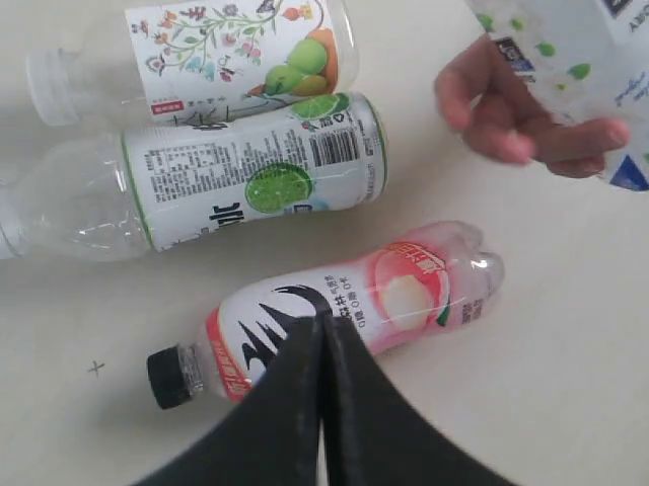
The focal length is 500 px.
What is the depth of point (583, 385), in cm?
36.3
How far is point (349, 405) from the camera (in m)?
0.079
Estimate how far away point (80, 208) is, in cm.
25.2
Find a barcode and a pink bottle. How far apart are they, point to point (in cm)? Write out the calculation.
Barcode: pixel (337, 147), depth ≈ 27.4 cm
Pink bottle: pixel (429, 282), depth ≈ 28.0 cm
Gap in the image plane ≈ 9.2 cm
Depth gap = 28.0 - 27.4 = 0.6 cm
Straight-line distance = √(gap in the image plane² + depth gap²) = √(9.2² + 0.6²) = 9.2 cm
